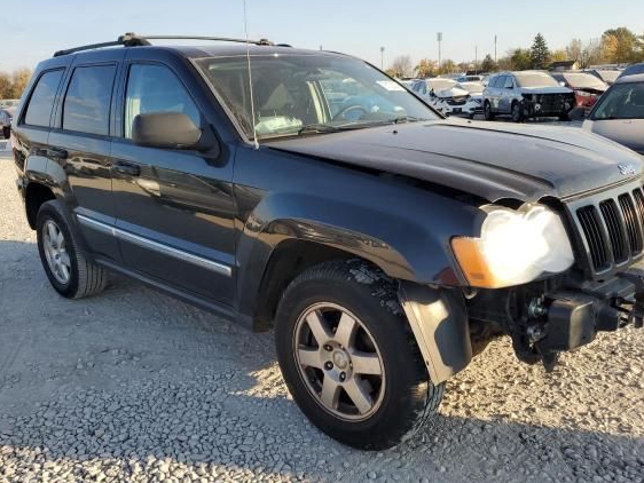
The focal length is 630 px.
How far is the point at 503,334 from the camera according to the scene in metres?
2.75

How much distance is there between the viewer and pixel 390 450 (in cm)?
290

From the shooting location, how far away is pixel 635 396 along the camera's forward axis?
10.6 ft

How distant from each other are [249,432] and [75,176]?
2440mm

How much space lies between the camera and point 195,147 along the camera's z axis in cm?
327

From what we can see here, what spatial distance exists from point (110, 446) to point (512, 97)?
18515 millimetres

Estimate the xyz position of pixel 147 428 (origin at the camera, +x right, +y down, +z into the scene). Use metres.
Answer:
(-0.88, 0.94, 3.18)

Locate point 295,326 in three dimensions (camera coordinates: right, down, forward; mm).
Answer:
(-127, 402, 2978)

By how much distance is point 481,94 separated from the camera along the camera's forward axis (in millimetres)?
22177

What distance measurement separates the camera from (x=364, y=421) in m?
2.82

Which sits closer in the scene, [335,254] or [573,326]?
[573,326]

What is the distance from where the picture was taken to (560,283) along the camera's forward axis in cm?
265

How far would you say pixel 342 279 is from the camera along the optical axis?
2708mm

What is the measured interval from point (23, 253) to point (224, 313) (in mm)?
4289

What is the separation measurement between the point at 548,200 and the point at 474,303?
20.5 inches

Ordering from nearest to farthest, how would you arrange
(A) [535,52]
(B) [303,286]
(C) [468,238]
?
1. (C) [468,238]
2. (B) [303,286]
3. (A) [535,52]

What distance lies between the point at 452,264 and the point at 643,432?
4.55 feet

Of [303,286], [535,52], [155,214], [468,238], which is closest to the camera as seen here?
[468,238]

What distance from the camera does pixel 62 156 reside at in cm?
464

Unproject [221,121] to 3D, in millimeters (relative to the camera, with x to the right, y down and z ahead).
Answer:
(-521, -623, 3292)

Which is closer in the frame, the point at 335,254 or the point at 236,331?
the point at 335,254

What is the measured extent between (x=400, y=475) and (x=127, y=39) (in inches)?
127

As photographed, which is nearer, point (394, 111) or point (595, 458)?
point (595, 458)
